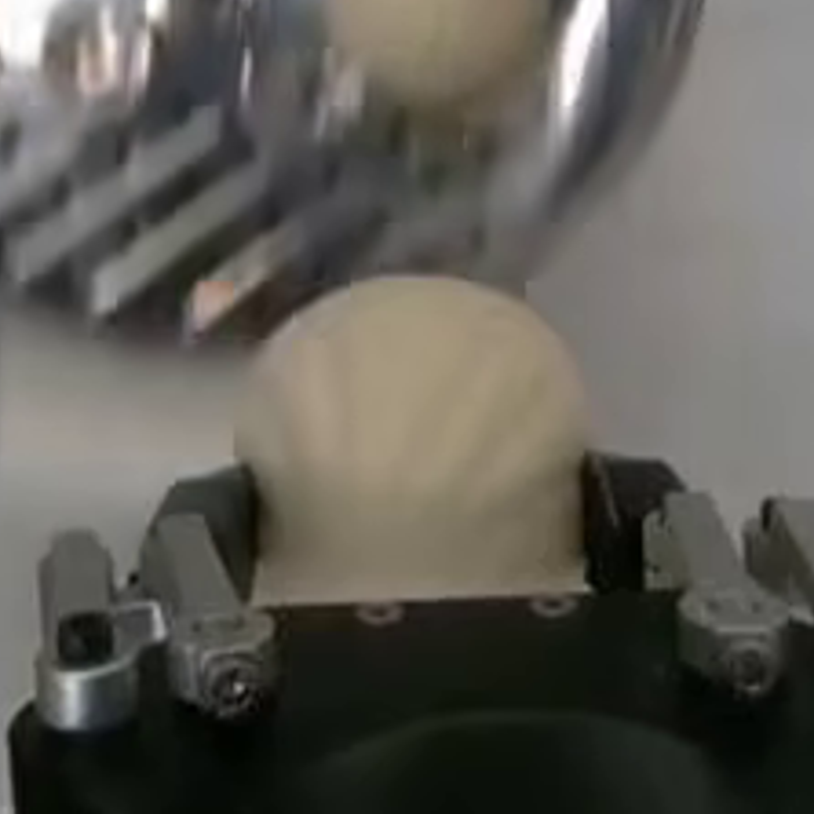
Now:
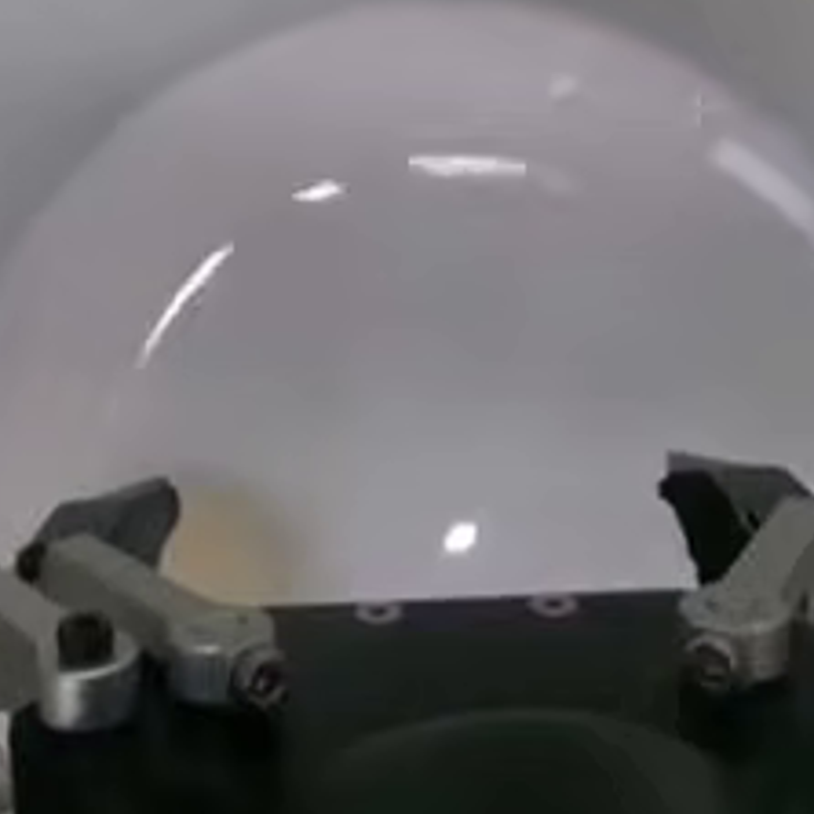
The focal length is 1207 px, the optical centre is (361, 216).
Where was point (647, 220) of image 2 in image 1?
out of view
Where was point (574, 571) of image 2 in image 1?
out of view
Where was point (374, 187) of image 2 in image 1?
out of view
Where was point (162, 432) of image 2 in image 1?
out of view
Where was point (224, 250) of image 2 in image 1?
out of view
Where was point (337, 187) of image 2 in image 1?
out of view
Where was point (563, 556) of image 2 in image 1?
out of view
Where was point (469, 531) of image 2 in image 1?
out of view
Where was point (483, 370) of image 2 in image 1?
out of view
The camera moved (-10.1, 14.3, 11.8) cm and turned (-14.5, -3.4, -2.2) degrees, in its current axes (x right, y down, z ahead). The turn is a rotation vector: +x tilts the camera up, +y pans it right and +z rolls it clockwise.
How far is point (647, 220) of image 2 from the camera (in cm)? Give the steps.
Match in image 1: out of view, so can't triangulate
Depth by eye ~ 40.1 cm
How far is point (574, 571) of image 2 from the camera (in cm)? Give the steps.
Match in image 1: out of view, so can't triangulate
Depth by eye ~ 39.8 cm
